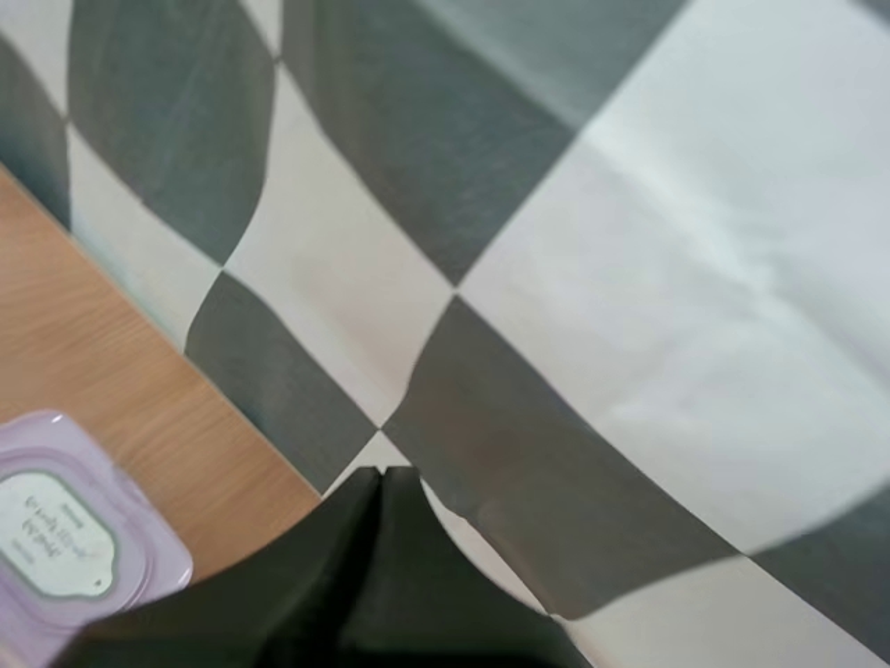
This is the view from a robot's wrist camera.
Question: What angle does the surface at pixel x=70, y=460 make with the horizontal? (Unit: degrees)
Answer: 14

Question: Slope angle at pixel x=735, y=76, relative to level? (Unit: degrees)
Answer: 78

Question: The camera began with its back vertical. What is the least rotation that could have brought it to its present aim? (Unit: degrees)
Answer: 36

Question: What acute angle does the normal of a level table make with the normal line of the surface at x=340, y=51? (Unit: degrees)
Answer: 83

